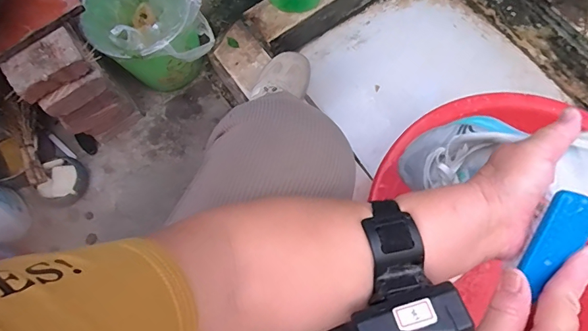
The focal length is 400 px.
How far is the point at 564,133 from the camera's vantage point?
1.013ft

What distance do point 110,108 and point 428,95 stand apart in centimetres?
69.2

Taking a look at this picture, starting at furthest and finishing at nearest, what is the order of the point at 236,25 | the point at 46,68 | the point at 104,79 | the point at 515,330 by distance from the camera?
the point at 236,25 → the point at 104,79 → the point at 46,68 → the point at 515,330

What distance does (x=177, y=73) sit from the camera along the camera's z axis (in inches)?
33.79

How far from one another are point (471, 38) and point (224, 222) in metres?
0.91

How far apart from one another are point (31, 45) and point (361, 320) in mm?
649

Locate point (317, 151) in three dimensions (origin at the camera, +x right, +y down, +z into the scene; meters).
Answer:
(0.019, -0.013, 0.338)

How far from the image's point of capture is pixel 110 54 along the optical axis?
28.63 inches

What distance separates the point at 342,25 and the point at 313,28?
94mm

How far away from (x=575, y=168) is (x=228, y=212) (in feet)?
0.87

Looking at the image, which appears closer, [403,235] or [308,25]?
[403,235]

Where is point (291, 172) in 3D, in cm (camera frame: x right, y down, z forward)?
(-0.3, 0.5, 32.6)

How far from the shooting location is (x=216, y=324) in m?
0.26

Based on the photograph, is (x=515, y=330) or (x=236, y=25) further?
(x=236, y=25)

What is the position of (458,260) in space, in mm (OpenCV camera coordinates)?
(116, 66, 296)

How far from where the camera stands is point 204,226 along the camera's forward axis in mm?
283

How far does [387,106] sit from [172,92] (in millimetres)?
500

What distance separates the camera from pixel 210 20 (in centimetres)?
98.1

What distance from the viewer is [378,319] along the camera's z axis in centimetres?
26.6

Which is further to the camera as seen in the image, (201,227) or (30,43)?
(30,43)

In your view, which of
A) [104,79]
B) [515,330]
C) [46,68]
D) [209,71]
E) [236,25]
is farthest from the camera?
[209,71]

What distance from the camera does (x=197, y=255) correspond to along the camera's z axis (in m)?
0.27

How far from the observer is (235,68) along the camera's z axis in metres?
0.83
